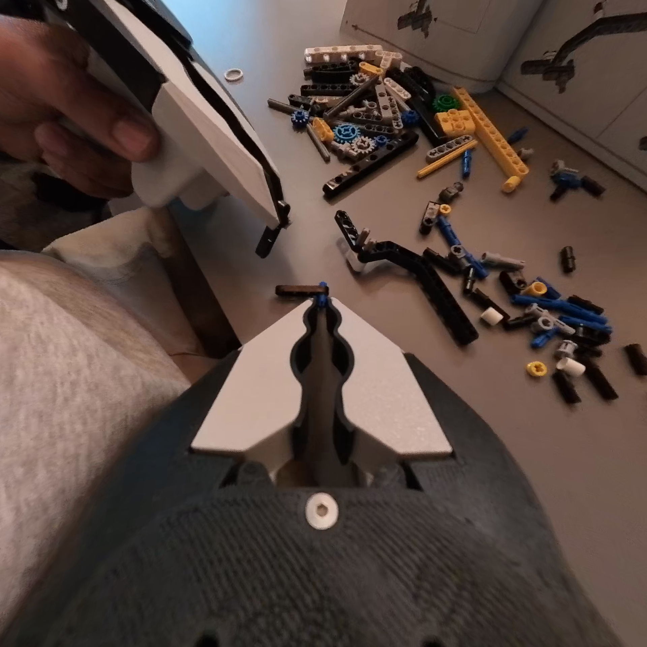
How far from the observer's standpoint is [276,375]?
0.278 ft

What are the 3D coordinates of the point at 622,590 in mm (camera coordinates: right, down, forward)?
(120, 107, 109)

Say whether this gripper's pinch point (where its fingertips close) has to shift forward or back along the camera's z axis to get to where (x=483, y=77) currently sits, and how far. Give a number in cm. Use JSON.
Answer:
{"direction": "forward", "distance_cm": 5.9}

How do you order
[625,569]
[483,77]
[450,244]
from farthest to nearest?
[483,77]
[450,244]
[625,569]

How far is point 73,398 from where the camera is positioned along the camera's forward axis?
0.323 ft

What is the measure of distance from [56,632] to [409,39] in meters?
0.359

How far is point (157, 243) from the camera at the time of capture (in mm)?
227

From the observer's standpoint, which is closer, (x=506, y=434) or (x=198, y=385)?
(x=198, y=385)

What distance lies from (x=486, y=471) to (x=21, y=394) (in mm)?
141

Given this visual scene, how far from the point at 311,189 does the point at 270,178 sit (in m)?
0.066

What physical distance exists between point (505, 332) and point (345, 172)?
14.3cm

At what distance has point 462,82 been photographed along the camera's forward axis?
21.7 cm

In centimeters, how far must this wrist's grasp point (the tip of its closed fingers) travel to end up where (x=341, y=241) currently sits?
4.8

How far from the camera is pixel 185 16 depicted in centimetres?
28.6

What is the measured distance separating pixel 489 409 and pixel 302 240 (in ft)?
0.473

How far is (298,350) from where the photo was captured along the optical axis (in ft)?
0.320

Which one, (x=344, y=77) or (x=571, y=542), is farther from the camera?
(x=344, y=77)

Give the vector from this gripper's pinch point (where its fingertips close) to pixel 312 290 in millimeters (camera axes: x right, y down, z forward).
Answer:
(-6, -5, 4)

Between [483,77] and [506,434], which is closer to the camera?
[506,434]

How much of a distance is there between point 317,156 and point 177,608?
238 millimetres

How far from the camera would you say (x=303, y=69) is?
247 mm

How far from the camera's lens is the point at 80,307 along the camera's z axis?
14.3 cm

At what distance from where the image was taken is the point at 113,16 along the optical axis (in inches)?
3.83

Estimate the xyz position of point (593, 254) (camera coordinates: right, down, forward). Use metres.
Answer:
(0.167, -0.043, 0.168)

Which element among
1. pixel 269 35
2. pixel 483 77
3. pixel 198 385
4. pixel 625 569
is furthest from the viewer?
pixel 269 35

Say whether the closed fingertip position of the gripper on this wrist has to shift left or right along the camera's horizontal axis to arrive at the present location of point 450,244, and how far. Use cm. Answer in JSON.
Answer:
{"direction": "right", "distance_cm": 8.0}

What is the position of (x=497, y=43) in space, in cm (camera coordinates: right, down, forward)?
(12.6, -20.2, 19.6)
